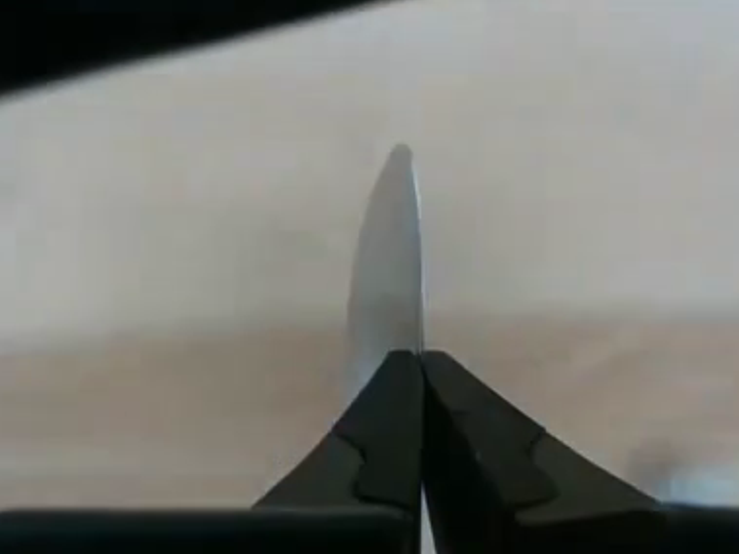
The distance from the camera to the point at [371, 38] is 14.6 cm.
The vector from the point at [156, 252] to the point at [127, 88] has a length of 3.8 cm.
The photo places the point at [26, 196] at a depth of 14.2 cm.
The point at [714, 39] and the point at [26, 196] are 17.2 cm apart.
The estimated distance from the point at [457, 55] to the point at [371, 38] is 2.1 cm.
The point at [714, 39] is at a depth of 16.0 cm.
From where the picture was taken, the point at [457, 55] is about 15.0 cm away.
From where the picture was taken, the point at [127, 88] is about 14.0 cm away.
